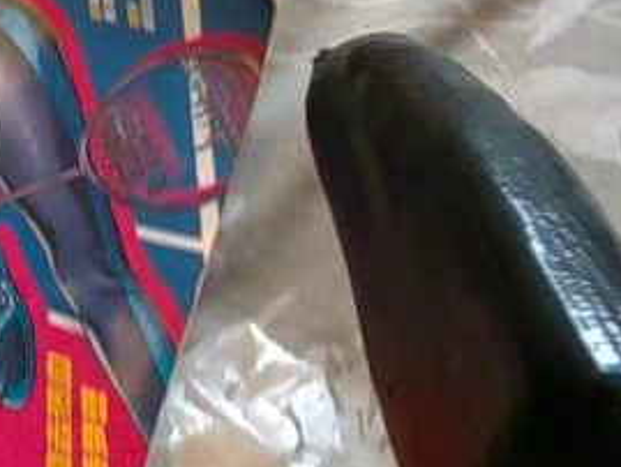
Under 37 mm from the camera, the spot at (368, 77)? no
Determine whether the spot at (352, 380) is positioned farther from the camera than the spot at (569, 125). no
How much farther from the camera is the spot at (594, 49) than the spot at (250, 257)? 46 mm
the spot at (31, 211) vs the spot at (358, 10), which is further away the spot at (358, 10)
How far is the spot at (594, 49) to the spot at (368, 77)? 210 mm
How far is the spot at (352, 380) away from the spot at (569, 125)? 98 mm
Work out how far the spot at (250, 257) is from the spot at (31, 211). 57 mm
